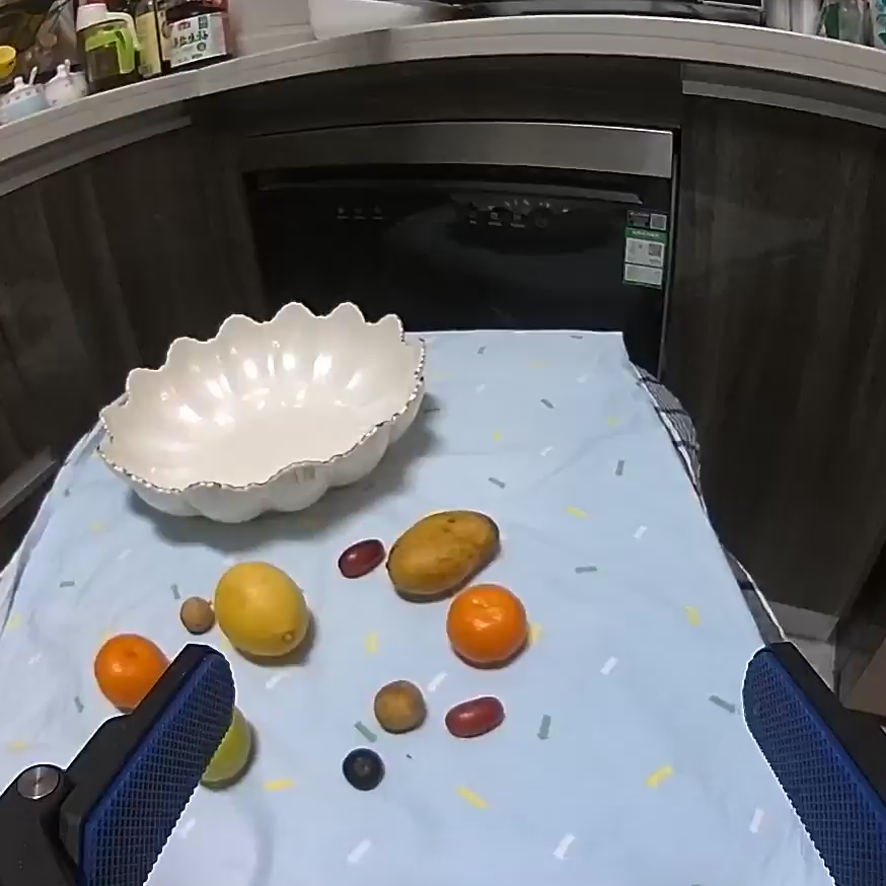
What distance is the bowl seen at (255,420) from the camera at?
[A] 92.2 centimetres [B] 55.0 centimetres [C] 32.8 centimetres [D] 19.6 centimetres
[B] 55.0 centimetres

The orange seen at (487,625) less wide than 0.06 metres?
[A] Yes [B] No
[A] Yes

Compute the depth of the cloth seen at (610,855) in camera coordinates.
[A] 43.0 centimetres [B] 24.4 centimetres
[B] 24.4 centimetres

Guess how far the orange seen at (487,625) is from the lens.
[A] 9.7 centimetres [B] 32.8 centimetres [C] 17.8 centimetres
[B] 32.8 centimetres

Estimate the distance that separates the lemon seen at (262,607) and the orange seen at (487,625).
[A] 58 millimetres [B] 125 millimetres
[B] 125 millimetres

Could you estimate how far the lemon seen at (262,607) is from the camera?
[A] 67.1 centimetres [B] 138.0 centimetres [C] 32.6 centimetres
[C] 32.6 centimetres

